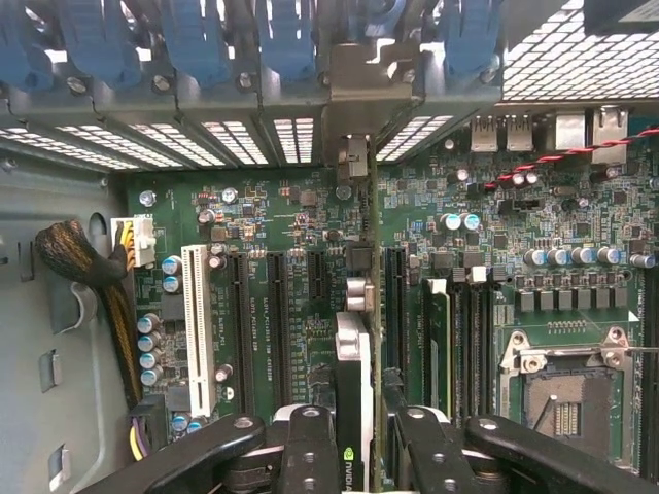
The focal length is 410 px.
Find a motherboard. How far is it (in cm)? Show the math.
Pixel: (513, 285)
Endpoints: (135, 281), (646, 307)
Span in pixels = √((646 - 135)² + (307 - 281)²) = 512 px
Physical span ≈ 27.7 cm
Depth = focal length × physical span / span in pixels = 410 × 27.7 / 512 = 22.2 cm
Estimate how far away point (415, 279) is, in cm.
21.5
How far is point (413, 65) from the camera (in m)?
0.10
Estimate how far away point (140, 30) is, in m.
0.09
